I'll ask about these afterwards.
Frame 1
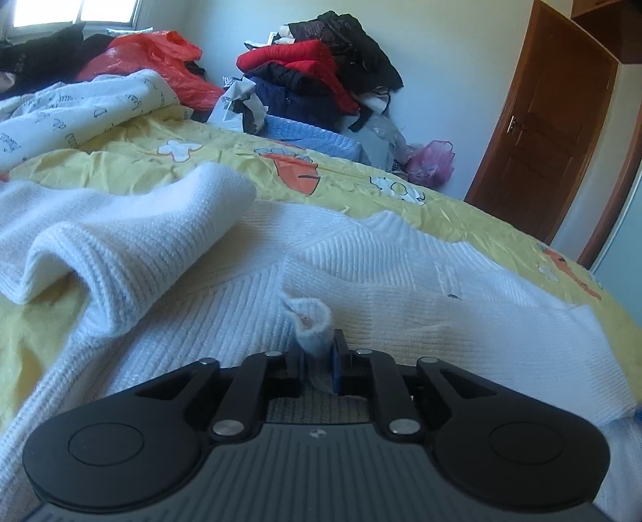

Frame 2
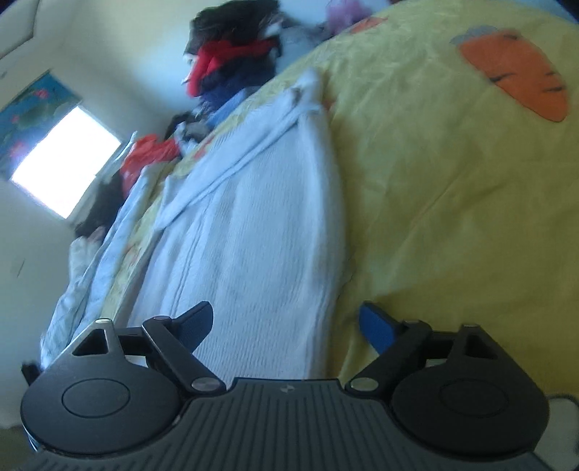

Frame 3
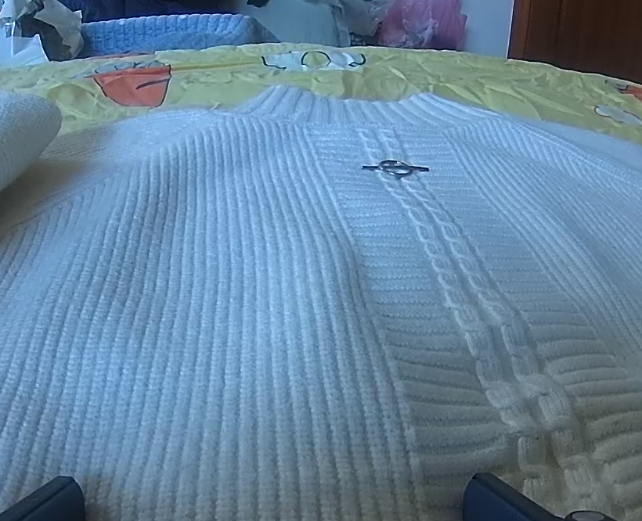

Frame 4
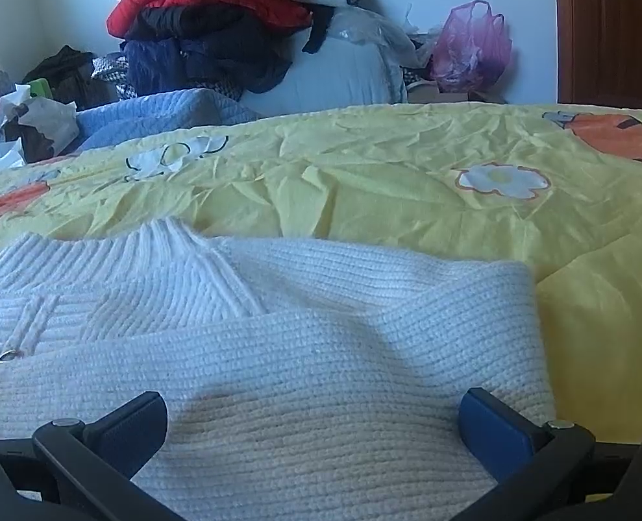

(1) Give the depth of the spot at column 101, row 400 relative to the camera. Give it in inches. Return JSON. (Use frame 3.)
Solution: {"result_in": 6.3}
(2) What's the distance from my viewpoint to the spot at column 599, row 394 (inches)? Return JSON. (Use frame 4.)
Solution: {"result_in": 5.5}
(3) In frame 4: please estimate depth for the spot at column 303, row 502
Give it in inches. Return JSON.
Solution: {"result_in": 4.6}
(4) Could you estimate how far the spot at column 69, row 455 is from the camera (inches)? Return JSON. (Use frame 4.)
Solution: {"result_in": 2.8}
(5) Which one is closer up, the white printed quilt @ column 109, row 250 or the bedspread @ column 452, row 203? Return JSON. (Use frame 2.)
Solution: {"result": "bedspread"}
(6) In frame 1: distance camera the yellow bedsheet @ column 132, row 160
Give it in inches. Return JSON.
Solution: {"result_in": 9.9}
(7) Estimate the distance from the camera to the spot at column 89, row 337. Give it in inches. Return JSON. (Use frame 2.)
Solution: {"result_in": 2.6}
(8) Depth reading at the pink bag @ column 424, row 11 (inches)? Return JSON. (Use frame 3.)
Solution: {"result_in": 72.0}
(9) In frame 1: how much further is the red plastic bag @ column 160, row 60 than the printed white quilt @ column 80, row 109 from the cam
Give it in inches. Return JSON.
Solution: {"result_in": 11.2}
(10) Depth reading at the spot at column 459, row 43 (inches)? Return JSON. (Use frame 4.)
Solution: {"result_in": 61.9}
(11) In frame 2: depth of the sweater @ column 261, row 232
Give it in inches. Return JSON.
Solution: {"result_in": 10.5}
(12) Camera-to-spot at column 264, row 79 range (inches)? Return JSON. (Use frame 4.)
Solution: {"result_in": 56.9}
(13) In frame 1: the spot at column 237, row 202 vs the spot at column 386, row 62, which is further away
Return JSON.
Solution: {"result": "spot at column 386, row 62"}
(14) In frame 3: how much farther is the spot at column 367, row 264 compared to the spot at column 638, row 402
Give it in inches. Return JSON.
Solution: {"result_in": 2.5}
